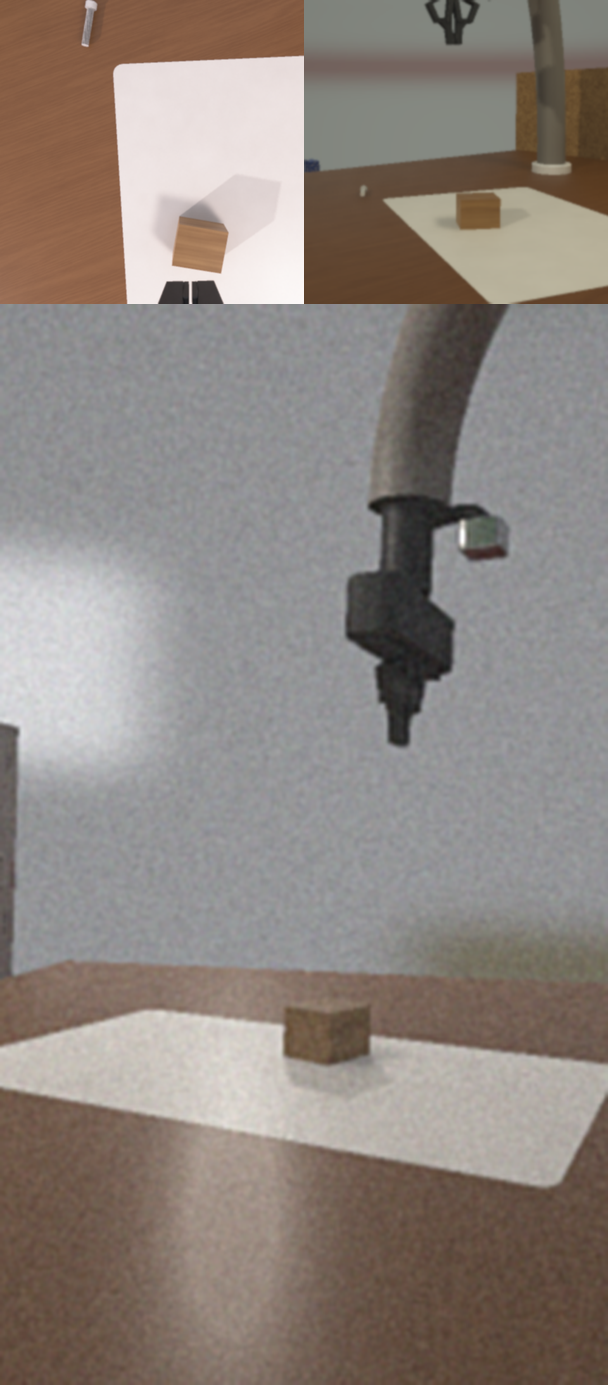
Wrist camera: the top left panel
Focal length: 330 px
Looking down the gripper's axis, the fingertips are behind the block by 21cm.
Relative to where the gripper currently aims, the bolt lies 11cm left and 21cm up.
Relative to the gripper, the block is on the right.
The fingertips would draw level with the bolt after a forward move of 23cm.
